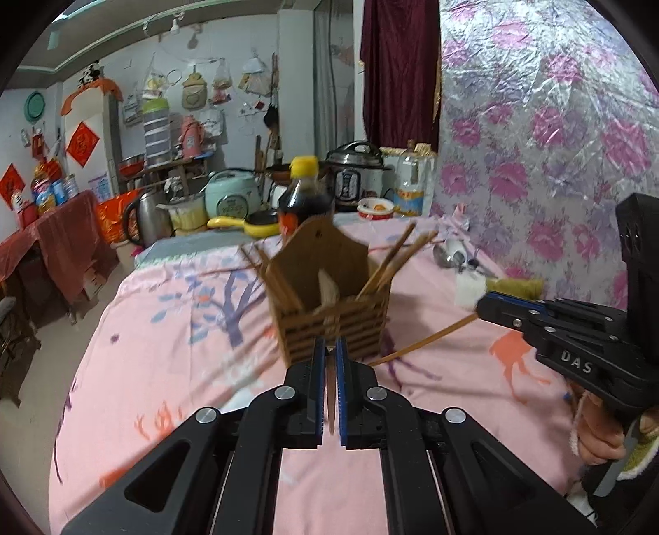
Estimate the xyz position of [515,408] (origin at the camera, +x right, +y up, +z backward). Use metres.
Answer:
(0.260, -0.180, -0.251)

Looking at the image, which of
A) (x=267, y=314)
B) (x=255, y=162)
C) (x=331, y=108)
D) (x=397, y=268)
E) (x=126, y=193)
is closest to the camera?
(x=397, y=268)

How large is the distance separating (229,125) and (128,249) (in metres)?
1.408

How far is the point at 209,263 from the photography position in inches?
22.25

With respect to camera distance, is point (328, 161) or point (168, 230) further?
point (328, 161)

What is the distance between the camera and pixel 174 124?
165.0 cm

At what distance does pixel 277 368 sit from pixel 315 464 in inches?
5.99

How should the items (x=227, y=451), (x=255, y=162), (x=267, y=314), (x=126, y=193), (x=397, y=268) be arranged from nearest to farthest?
(x=227, y=451), (x=397, y=268), (x=267, y=314), (x=126, y=193), (x=255, y=162)

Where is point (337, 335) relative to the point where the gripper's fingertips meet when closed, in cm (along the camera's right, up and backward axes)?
(0.8, -3.5, -18.2)

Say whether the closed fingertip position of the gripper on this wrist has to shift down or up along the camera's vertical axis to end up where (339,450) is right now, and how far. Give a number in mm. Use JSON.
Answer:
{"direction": "down", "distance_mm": 159}

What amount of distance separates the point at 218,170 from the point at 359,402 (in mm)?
2527

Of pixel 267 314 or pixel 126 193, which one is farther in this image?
pixel 126 193

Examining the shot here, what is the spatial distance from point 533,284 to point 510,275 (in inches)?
10.12

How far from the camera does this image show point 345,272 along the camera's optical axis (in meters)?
0.337

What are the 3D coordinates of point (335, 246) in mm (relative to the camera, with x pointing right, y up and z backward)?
(5, 43, -318)

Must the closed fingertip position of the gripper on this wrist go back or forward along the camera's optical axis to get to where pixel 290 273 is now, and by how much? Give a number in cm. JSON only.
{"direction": "forward", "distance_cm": 17.6}

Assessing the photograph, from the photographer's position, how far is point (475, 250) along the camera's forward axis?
651mm

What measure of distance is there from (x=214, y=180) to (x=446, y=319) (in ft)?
2.907

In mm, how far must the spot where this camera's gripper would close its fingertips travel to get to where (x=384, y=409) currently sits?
61

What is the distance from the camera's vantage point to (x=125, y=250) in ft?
4.810

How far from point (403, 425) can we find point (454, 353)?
34.1 cm

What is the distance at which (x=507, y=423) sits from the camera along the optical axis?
23.6 cm

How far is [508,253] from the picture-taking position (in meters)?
0.566

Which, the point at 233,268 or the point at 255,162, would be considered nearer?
the point at 233,268

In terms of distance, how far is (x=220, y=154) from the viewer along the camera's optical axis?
6.609 feet

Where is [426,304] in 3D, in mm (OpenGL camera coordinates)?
(175, -45, -439)

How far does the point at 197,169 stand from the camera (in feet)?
5.748
